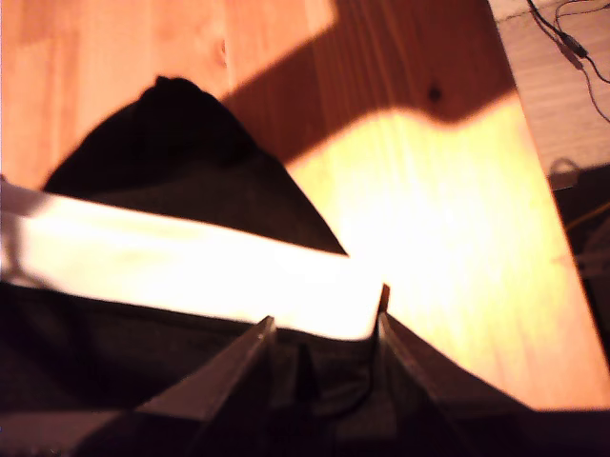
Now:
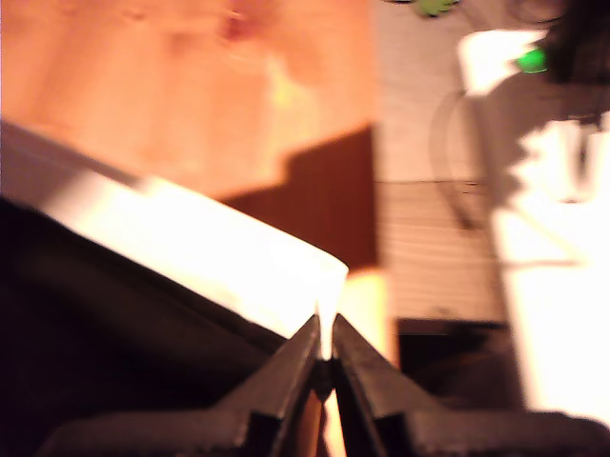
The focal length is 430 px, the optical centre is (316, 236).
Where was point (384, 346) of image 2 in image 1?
[535, 187]
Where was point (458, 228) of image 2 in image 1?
[568, 61]
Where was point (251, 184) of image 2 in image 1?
[297, 25]
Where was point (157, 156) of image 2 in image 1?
[177, 30]
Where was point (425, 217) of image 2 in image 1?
[523, 58]
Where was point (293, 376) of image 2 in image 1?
on the gripper
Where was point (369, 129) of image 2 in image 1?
out of view
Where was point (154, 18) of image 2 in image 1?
out of view
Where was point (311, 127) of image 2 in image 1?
out of view
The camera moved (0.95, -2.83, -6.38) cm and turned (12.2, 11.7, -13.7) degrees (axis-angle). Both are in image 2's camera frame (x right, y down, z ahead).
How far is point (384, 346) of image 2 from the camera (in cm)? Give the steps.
Match in image 1: (535, 187)
Lens distortion: small
Without the rotation = (535, 187) rotated by (-12.2, -11.7, 13.7) degrees = (430, 318)
Shift in x = 430 - 384 = 46 px
Pixels from centre = 430 - 316 = 114 px
Depth = (focal length × move right - pixels from centre × move ahead) / shift = (430 × 0.95 - 114 × (-6.38)) / 46 = (408.5 - (-727.32)) / 46 = 1135.82 / 46 = 24.7 cm
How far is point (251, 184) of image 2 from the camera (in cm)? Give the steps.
Match in image 1: (297, 25)
Lens distortion: small
Without the rotation = (297, 25) rotated by (-12.2, -11.7, 13.7) degrees = (250, 117)
Shift in y = 117 - 184 = -67 px
Pixels from centre = 117 - 236 = -119 px
Depth = (focal length × move down - pixels from centre × move ahead) / shift = (430 × (-2.83) - (-119) × (-6.38)) / (-67) = (-1216.9 - 759.22) / (-67) = -1976.12 / (-67) = 29.5 cm
